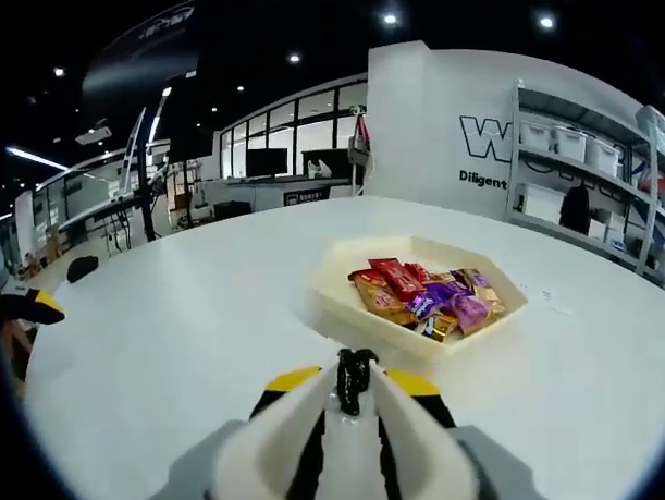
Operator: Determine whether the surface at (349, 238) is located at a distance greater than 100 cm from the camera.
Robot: no
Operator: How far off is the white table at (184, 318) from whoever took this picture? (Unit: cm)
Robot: The white table at (184, 318) sits about 18.5 cm away.
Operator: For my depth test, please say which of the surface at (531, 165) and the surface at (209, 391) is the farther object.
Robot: The surface at (531, 165) is further.
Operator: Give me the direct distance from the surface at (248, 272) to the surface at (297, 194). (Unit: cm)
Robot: It comes to 193.8 cm.
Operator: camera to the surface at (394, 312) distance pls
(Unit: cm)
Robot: That's 17.3 cm.
